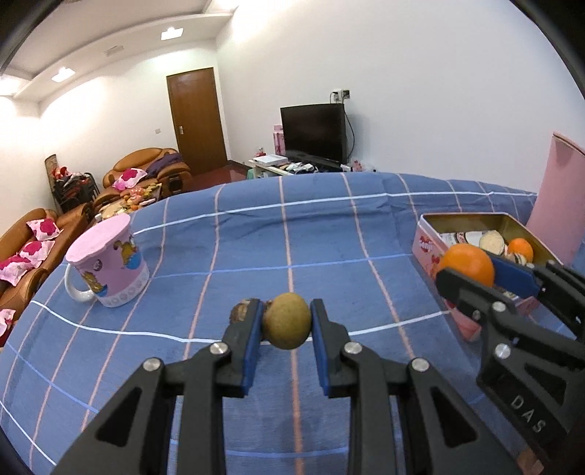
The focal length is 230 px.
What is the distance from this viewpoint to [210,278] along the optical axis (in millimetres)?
235

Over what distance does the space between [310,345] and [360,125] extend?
1568 millimetres

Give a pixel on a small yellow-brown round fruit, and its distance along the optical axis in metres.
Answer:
(287,321), 0.100 metres

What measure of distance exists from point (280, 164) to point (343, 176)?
175.2 centimetres

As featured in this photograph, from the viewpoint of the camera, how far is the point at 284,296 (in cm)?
11.0

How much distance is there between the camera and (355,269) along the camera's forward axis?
0.23 metres

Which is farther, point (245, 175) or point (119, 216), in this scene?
point (245, 175)

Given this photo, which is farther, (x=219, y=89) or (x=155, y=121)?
(x=219, y=89)

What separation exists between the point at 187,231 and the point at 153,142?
4.04 m

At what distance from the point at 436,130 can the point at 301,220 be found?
1.16 metres

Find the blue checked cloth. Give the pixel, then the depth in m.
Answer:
(328, 226), 0.271 m

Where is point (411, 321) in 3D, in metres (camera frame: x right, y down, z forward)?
(0.108, 0.062, 0.165)

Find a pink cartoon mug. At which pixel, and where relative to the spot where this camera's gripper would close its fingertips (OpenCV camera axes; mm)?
(109, 261), offset (-188, -22, 55)

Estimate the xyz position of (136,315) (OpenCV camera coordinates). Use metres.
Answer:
(-0.160, 0.071, 0.194)

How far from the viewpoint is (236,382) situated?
6.5 cm

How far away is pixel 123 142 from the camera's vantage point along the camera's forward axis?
9.127 ft

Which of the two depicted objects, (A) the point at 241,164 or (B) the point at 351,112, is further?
(A) the point at 241,164

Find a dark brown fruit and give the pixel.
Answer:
(239, 310)

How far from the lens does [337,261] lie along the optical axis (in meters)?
0.24

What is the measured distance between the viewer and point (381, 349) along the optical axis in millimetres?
149

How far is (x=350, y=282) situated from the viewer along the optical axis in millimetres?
214
